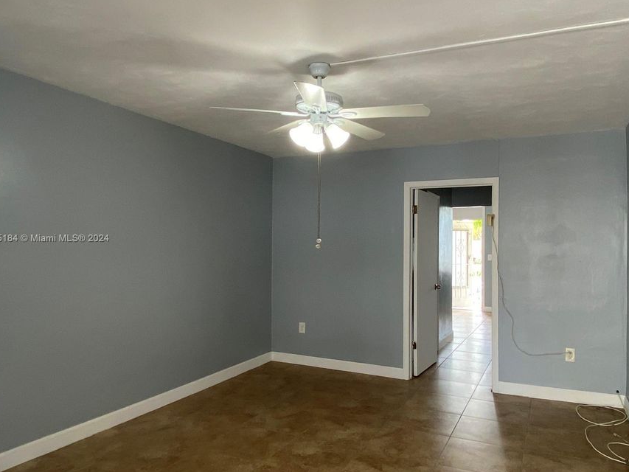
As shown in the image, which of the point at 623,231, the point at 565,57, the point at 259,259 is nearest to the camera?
the point at 565,57

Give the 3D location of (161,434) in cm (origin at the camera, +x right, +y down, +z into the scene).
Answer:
(-111, 144, 338)

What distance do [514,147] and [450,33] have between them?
2486 mm

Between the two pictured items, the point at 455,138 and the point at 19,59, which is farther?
the point at 455,138

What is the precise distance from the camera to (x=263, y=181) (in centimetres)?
534

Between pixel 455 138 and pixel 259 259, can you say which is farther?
pixel 259 259

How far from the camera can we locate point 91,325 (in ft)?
11.0

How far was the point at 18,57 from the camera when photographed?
2.62 m

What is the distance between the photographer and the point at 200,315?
4.39 metres

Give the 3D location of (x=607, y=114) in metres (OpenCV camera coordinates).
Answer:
(2.26, -0.93, 3.54)

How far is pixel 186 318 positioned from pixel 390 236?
222 centimetres

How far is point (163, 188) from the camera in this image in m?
3.97

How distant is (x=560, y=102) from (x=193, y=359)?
12.1 ft

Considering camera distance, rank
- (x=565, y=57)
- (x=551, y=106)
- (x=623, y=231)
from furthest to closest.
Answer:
1. (x=623, y=231)
2. (x=551, y=106)
3. (x=565, y=57)

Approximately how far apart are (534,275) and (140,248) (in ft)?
11.4

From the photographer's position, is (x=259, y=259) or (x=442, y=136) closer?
(x=442, y=136)

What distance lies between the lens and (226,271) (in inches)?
185

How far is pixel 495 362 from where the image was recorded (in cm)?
439

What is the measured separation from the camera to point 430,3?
1.94m

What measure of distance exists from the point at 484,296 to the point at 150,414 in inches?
309

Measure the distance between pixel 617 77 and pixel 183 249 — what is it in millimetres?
3492

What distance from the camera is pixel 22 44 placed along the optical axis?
8.03 ft

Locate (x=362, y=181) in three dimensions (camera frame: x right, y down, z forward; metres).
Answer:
(0.53, -0.60, 5.06)
